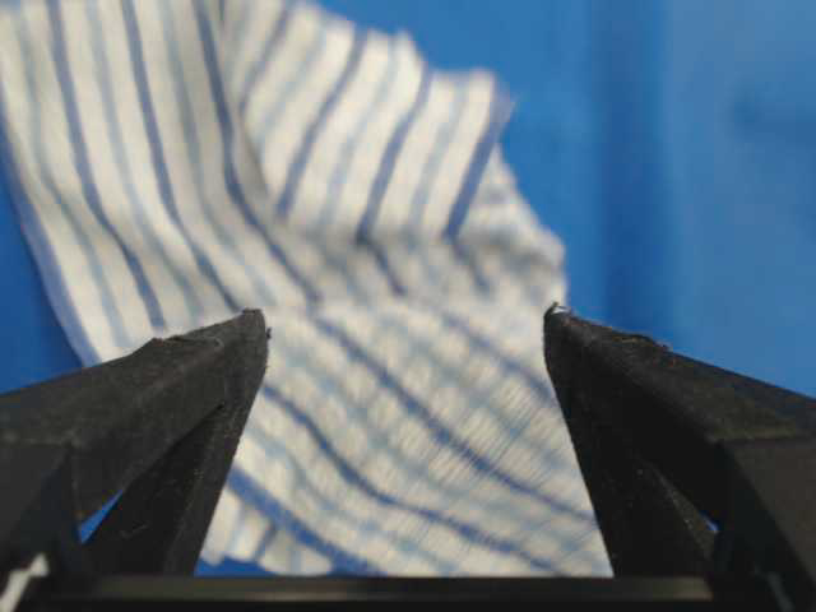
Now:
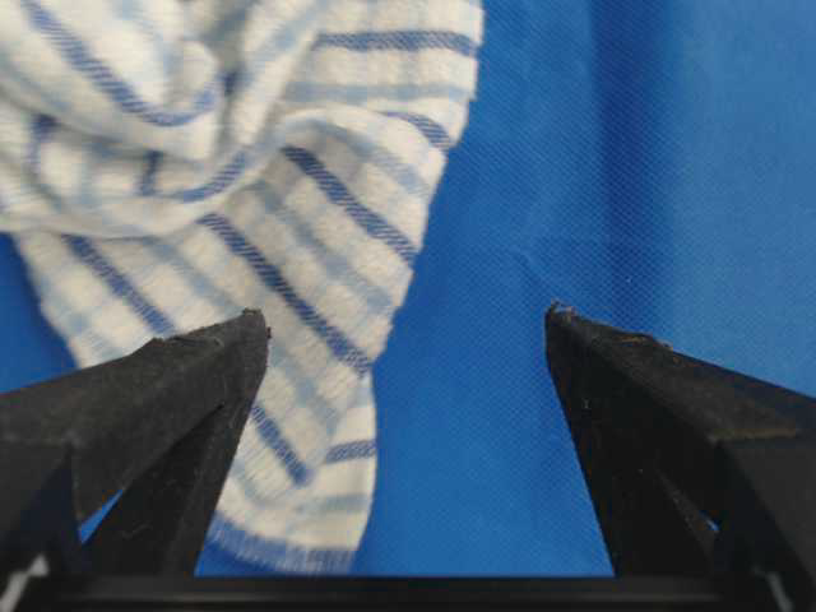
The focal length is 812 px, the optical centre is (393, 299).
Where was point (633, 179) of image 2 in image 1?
hidden
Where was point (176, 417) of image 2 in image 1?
on the gripper
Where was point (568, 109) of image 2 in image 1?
hidden
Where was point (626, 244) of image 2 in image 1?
hidden
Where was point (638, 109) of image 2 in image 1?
hidden
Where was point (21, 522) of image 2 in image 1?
on the gripper
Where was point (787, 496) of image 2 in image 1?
on the gripper
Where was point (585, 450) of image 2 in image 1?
on the gripper
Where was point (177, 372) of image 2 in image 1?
on the gripper
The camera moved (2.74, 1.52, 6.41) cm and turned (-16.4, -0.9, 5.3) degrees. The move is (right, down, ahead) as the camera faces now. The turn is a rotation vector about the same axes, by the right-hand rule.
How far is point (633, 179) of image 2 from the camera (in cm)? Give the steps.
Same point in image 1: hidden, so can't triangulate
Depth ≈ 21.6 cm
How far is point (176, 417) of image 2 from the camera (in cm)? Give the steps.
Same point in image 1: it moves with the camera, so can't triangulate
Depth ≈ 12.0 cm
